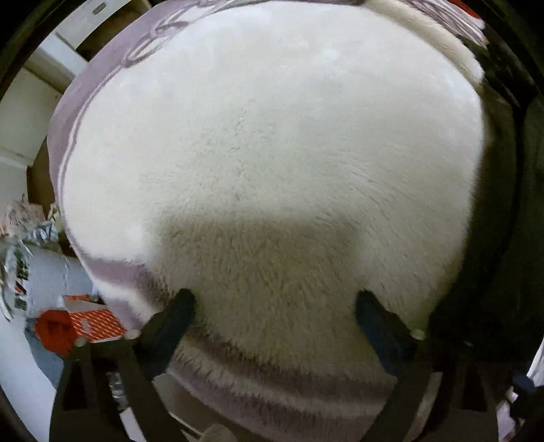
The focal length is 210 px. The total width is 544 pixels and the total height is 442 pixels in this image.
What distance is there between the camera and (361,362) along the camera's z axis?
0.099 metres

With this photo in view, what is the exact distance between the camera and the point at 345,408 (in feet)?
0.315

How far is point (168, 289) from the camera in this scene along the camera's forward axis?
0.113 meters

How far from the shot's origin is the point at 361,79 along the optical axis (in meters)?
0.110

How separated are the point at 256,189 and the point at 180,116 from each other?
3.23 inches

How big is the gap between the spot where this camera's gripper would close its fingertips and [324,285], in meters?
0.038

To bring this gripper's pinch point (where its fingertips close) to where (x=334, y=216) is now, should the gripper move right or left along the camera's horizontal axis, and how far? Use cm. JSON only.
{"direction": "right", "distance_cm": 3.2}

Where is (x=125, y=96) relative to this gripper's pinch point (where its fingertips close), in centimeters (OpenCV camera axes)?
(-14.2, -16.6, 0.3)

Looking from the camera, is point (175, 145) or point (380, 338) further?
point (175, 145)

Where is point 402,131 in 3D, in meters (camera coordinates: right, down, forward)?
(0.082, -0.065, 0.105)

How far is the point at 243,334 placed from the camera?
107mm

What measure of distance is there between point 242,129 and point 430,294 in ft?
0.499

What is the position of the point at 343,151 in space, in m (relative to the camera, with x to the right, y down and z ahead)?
(0.040, -0.046, 0.108)

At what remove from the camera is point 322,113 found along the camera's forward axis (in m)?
0.111

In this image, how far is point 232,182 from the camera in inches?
4.49

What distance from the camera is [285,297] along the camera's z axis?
0.107m

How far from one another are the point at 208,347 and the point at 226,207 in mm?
83

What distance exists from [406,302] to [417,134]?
0.106 metres

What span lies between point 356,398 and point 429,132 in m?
0.183

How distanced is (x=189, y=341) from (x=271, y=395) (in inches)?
2.41

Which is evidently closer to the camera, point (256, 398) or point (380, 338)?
point (380, 338)

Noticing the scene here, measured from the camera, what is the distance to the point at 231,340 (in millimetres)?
108

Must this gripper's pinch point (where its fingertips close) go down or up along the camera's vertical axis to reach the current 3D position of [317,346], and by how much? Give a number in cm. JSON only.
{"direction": "down", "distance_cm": 2.8}

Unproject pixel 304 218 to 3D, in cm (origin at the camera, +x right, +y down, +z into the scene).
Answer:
(1.6, -0.8, 10.8)
